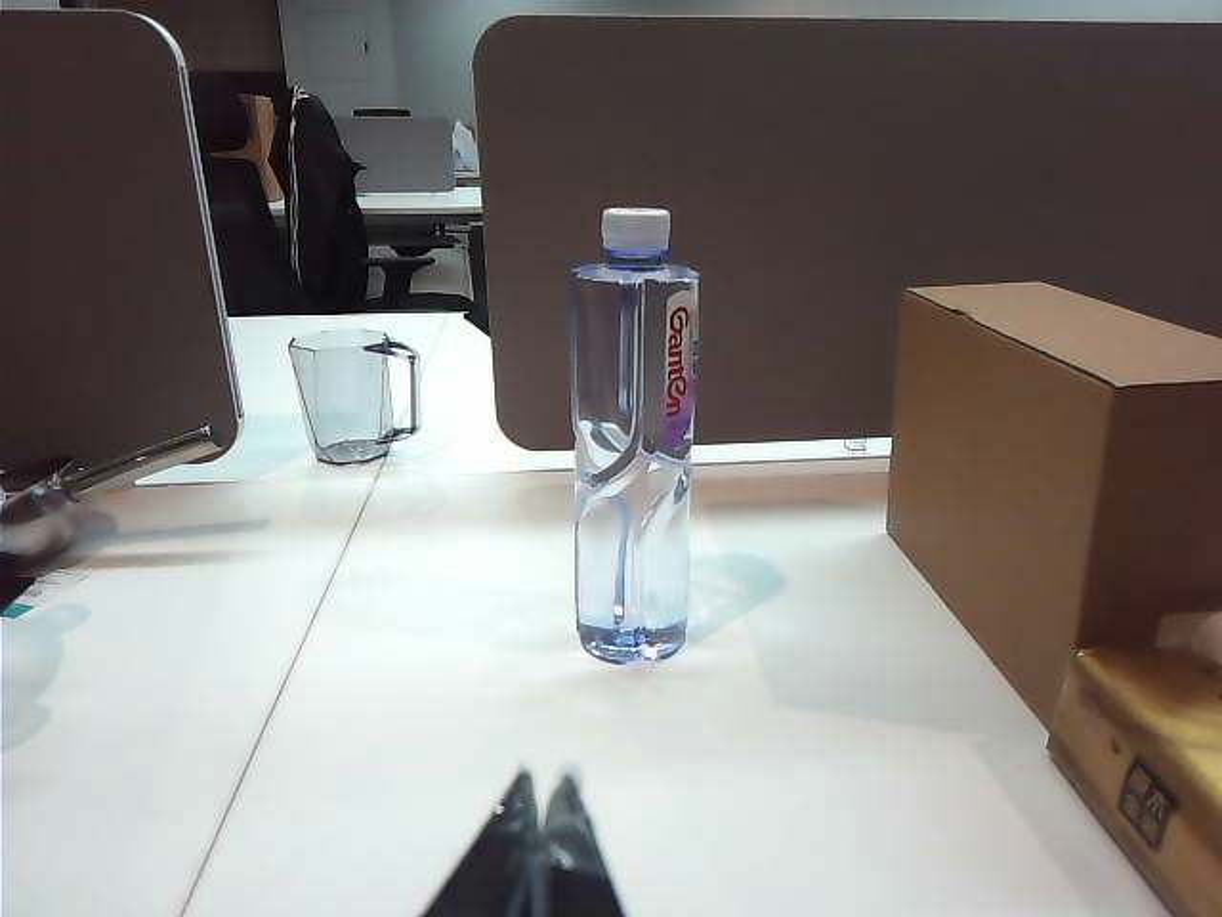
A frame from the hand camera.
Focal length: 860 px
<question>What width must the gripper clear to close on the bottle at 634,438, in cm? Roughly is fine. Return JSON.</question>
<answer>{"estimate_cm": 6}</answer>
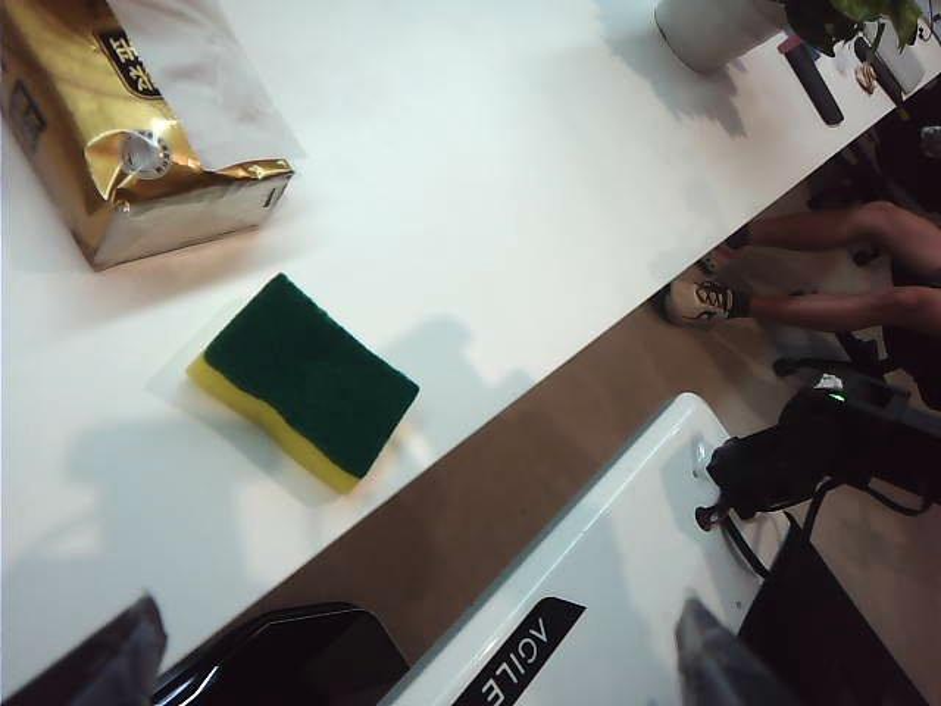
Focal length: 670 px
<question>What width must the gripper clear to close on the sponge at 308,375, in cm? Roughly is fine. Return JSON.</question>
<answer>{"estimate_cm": 7}</answer>
